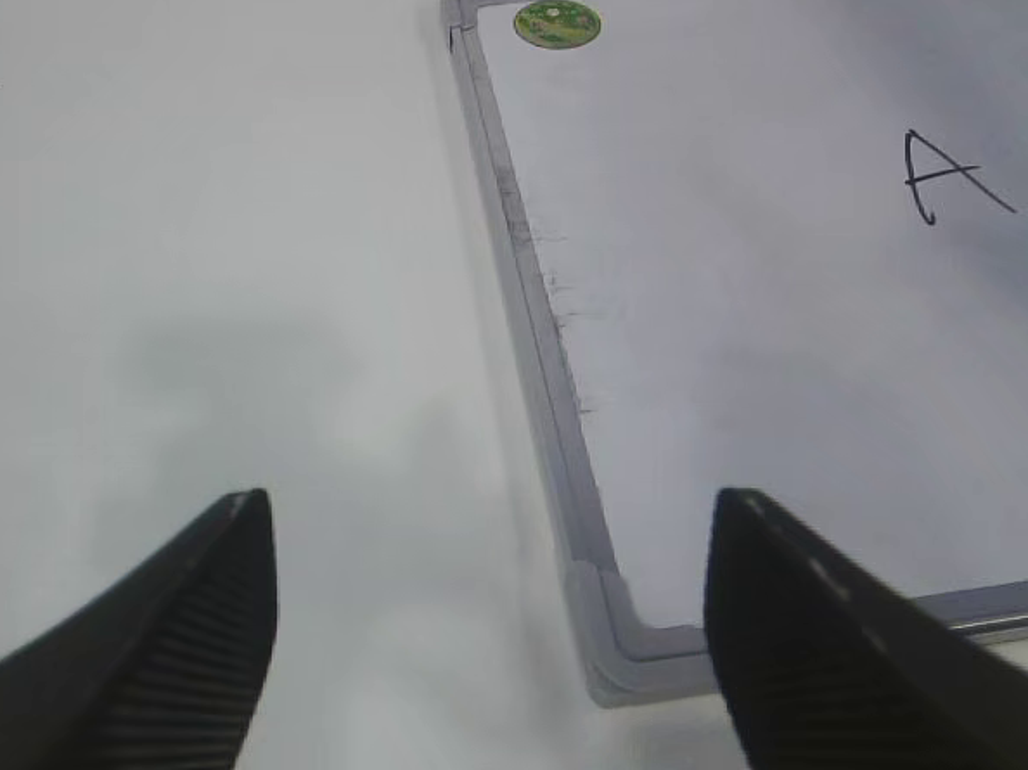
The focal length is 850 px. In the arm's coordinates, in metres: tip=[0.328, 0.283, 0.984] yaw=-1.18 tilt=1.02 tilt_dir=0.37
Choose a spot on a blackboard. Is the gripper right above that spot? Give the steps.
Blackboard: pixel (734, 322)
Where the gripper would land: below the image
Gap right in the image ~ 0.124 m
Gap up in the image ~ 0.190 m
Image right, in the arm's axes = (cos(yaw), sin(yaw)) = (cos(-1.18), sin(-1.18)) = (0.381, -0.925)
Image up, in the arm's axes = (-sin(yaw), cos(yaw)) = (0.925, 0.381)
Move = gap right * image right + gap up * image up = 0.124 * (0.381, -0.925) + 0.190 * (0.925, 0.381) = (0.223, -0.042) m
New position = tip + move = (0.328, 0.283) + (0.223, -0.042) = (0.551, 0.241) m
Distance to move = sqrt(0.223**2 + (-0.042)**2) = 0.227 m
Lined up (within 0.02 m)? 0.227 >= 0.02, so no
